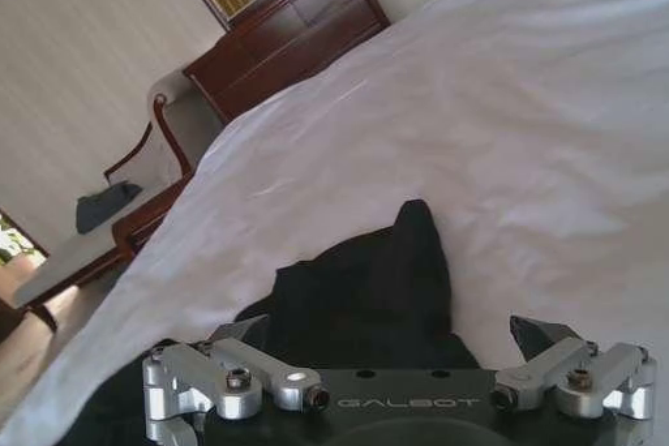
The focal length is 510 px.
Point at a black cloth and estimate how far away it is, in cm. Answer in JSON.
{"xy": [364, 305], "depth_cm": 39.3}
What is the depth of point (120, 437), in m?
0.42
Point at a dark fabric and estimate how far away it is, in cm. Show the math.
Position in the image: (94, 208)
Edge pixels: (76, 220), (130, 184)
Apparent size = √((130 − 76)² + (220 − 184)²) = 65 px
Real size ≈ 43.8 cm
Distance from the camera = focal length × real size ÷ apparent size = 510 × 43.8 ÷ 65 = 343.7 cm
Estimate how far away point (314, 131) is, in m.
0.90
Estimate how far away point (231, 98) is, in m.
3.02
